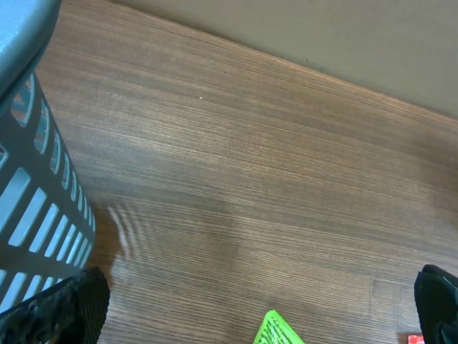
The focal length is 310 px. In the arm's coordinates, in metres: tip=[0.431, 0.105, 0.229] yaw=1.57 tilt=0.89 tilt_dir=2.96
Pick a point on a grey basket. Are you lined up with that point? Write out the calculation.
Grey basket: pixel (26, 219)
Spot straight below the gripper: (208, 301)
Error right in the image ≈ -0.103 m
Error up in the image ≈ 0.031 m
Image right, in the arm's axes = (cos(yaw), sin(yaw)) = (cos(1.57), sin(1.57)) = (0.001, 1.000)
Image up, in the arm's axes = (-sin(yaw), cos(yaw)) = (-1.000, 0.001)
Move = error right × image right + error up × image up = -0.103 × (0.001, 1.000) + 0.031 × (-1.000, 0.001) = (-0.031, -0.103) m
New position = tip + move = (0.431, 0.105) + (-0.031, -0.103) = (0.400, 0.002) m
Length of the move = √((-0.031)² + (-0.103)²) = 0.108 m
Lined up (within 0.02 m)? 0.108 ≥ 0.02, so no
